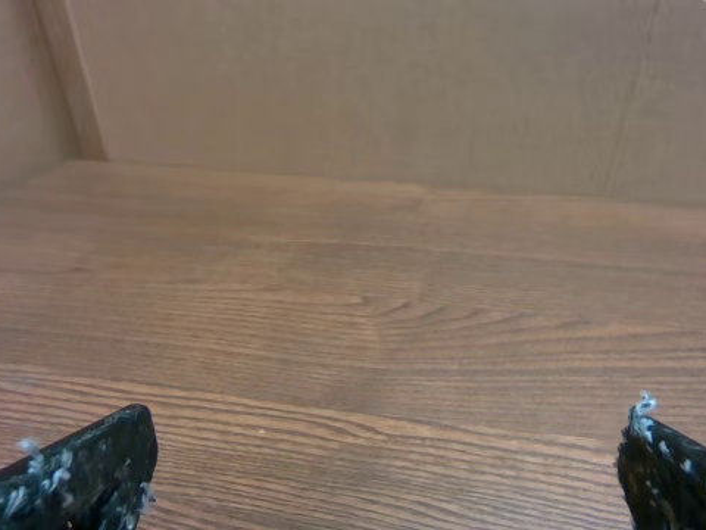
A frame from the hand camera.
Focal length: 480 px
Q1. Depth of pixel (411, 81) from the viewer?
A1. 55.5cm

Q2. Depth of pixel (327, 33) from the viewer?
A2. 55.1cm

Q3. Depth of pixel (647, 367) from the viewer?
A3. 32.4cm

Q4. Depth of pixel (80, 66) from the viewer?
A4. 64.7cm

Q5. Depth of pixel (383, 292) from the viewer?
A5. 41.4cm

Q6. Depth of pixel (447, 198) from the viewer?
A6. 57.6cm

